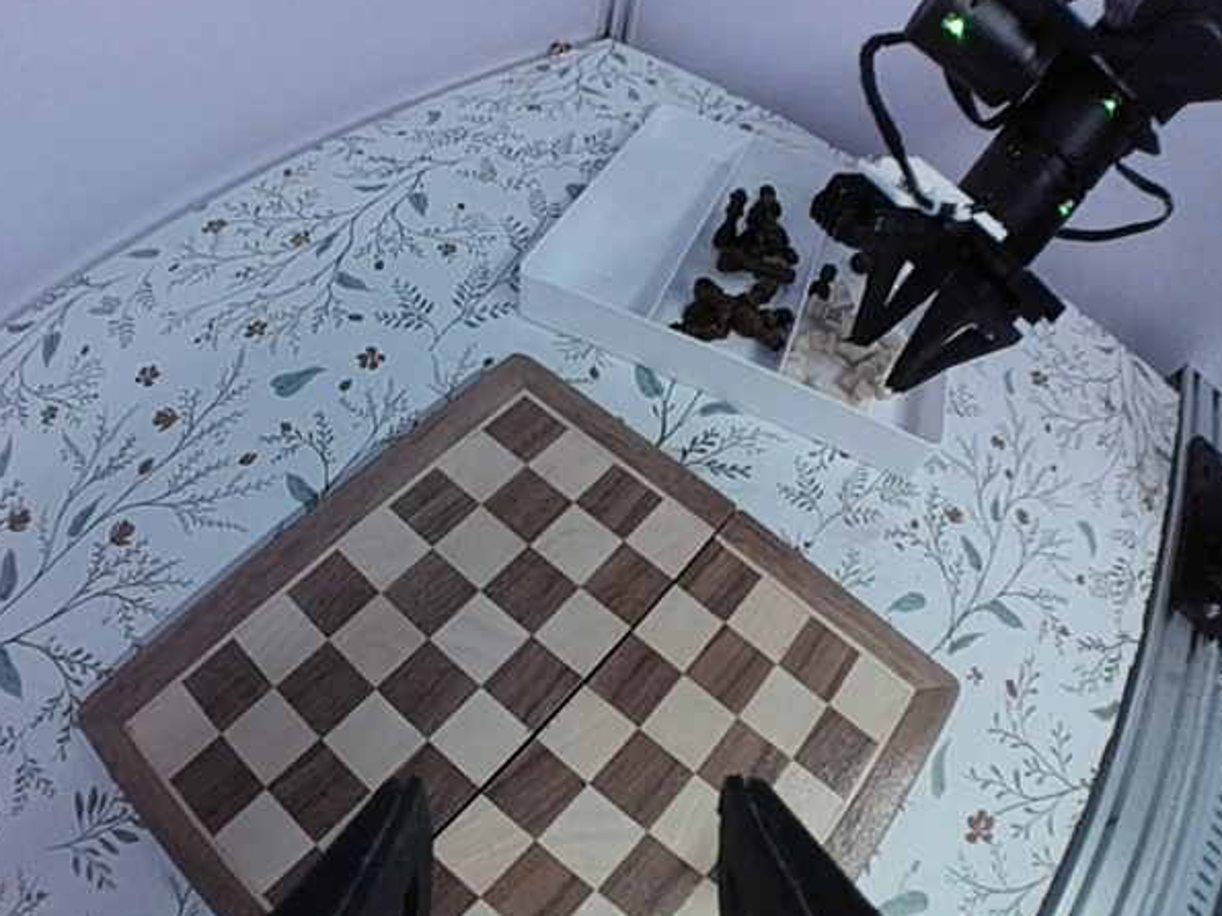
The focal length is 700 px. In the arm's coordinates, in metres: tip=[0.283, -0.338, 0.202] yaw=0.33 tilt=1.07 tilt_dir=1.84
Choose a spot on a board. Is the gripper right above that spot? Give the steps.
Board: at (526, 619)
Where the gripper would land: (523, 859)
Offset right in the picture ≈ -0.001 m
Offset up in the picture ≈ 0.099 m
Picture right, in the arm's axes = (cos(yaw), sin(yaw)) = (cos(0.33), sin(0.33)) = (0.946, 0.324)
Picture up, in the arm's axes = (-sin(yaw), cos(yaw)) = (-0.324, 0.946)
Move = offset right · picture right + offset up · picture up = -0.001 · (0.946, 0.324) + 0.099 · (-0.324, 0.946) = (-0.033, 0.093) m
Target = tip + move = (0.283, -0.338) + (-0.033, 0.093) = (0.250, -0.245) m
Distance to move = √((-0.033)² + 0.093²) = 0.099 m
Lined up (within 0.02 m)? 0.099 ≥ 0.02, so no
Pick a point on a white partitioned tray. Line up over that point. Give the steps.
White partitioned tray: at (608, 280)
Where the gripper would land: (523, 859)
Offset right in the picture ≈ 0.044 m
Offset up in the picture ≈ 0.340 m
Picture right, in the arm's axes = (cos(yaw), sin(yaw)) = (cos(0.33), sin(0.33)) = (0.946, 0.324)
Picture up, in the arm's axes = (-sin(yaw), cos(yaw)) = (-0.324, 0.946)
Move = offset right · picture right + offset up · picture up = 0.044 · (0.946, 0.324) + 0.340 · (-0.324, 0.946) = (-0.069, 0.336) m
Target = tip + move = (0.283, -0.338) + (-0.069, 0.336) = (0.214, -0.002) m
Distance to move = √((-0.069)² + 0.336²) = 0.343 m
Lined up before moving (within 0.02 m)? 0.343 ≥ 0.02, so no
